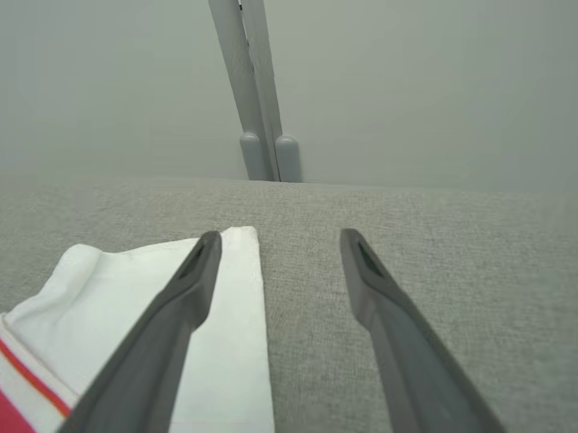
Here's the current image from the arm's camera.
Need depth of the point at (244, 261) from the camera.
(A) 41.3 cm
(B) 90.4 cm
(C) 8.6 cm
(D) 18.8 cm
(D) 18.8 cm
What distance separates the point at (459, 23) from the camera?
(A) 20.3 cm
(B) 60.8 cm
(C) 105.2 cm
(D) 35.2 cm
(D) 35.2 cm
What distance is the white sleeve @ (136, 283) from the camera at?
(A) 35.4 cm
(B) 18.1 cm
(B) 18.1 cm
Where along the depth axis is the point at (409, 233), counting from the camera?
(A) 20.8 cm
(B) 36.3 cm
(A) 20.8 cm
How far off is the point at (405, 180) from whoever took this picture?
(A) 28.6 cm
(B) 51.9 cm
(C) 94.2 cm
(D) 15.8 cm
(B) 51.9 cm
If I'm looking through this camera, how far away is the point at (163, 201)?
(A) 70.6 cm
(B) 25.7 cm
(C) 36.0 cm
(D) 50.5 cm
(B) 25.7 cm
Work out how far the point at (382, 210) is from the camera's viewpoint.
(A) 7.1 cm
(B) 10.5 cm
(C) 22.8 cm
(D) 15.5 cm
(C) 22.8 cm
